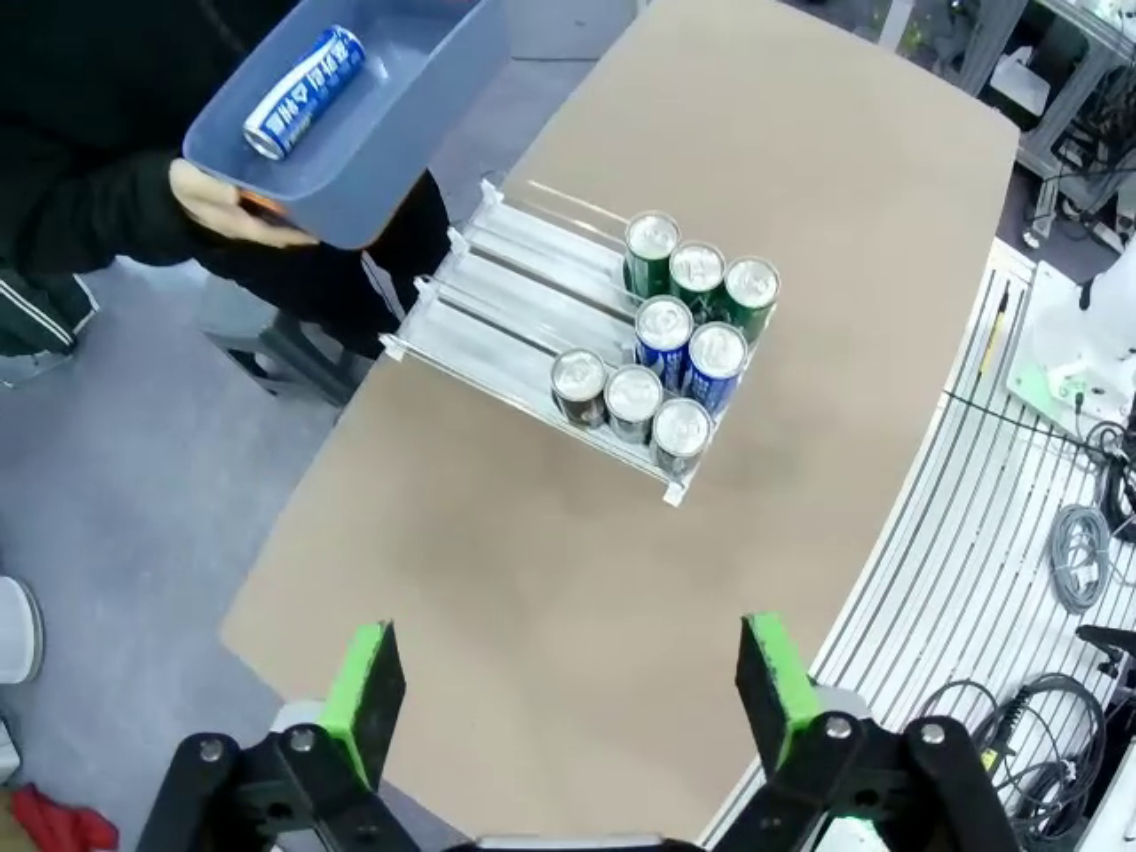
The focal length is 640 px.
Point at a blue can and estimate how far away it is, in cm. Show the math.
Pixel: (719, 347)
Opposite edges: (690, 356), (737, 376)
Size in the image = √((737 − 690)² + (376 − 356)²) = 51 px
Real size ≈ 4.5 cm
Distance = focal length × real size ÷ size in the image = 640 × 4.5 ÷ 51 = 56.5 cm
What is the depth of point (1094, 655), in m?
0.668
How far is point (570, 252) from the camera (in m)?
0.733
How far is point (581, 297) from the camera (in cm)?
72.3
